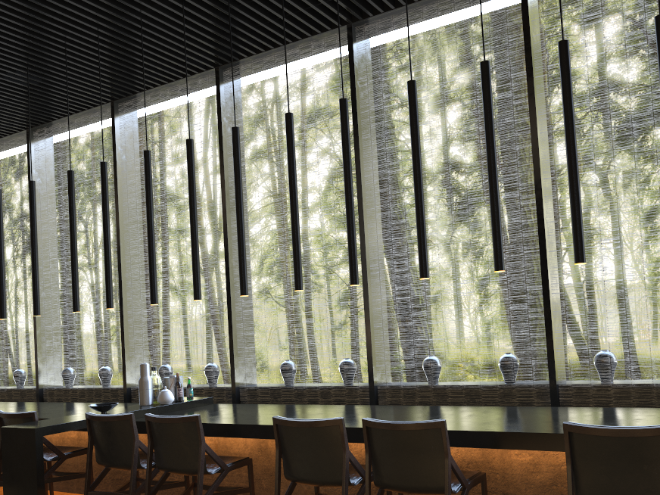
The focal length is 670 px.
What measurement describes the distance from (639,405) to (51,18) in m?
5.44

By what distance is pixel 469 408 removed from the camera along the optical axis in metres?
4.54

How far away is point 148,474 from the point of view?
418 centimetres

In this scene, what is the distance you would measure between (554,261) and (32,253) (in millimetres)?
4591

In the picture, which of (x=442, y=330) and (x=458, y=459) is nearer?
(x=458, y=459)

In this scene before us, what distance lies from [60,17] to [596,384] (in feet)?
16.6

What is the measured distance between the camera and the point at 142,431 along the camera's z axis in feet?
15.9

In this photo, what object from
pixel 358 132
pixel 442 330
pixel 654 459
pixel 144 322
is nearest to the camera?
pixel 654 459

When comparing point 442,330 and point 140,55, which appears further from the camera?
point 140,55

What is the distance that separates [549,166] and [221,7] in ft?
9.54

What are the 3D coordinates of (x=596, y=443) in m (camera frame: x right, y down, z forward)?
(1.15, 0.85, 2.85)

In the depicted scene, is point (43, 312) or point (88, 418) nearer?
point (88, 418)

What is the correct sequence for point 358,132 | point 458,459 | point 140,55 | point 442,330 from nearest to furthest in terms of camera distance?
point 458,459
point 442,330
point 358,132
point 140,55

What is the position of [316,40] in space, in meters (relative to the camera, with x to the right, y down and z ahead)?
(-0.12, -1.88, 6.26)

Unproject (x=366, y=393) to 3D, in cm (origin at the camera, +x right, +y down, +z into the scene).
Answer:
(32, 126, 571)

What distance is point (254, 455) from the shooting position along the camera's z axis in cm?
473

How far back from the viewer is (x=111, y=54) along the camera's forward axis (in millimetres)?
6280

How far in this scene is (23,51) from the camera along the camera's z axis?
610cm

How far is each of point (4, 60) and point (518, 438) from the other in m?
5.67

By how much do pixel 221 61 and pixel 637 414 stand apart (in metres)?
4.87

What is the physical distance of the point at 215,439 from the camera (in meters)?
4.92

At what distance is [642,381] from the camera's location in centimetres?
462

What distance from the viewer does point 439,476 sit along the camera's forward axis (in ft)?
10.7
